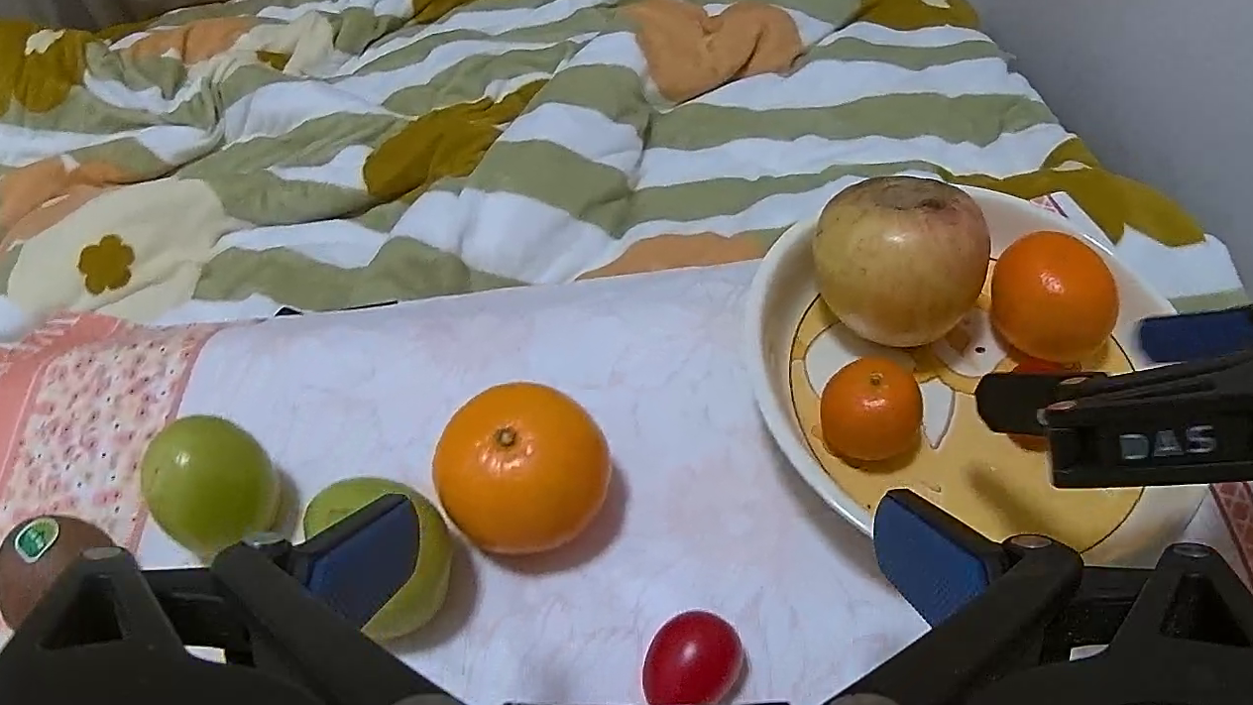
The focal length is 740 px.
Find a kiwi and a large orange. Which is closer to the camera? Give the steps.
Kiwi: at (40, 548), depth ≈ 20.0 cm
Large orange: at (518, 463), depth ≈ 22.3 cm
Depths: 20.0 < 22.3
Closer to the camera: kiwi
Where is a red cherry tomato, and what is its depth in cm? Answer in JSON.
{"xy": [695, 655], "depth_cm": 19.9}
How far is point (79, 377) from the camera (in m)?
0.304
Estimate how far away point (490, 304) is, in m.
0.339
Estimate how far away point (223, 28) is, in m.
0.891
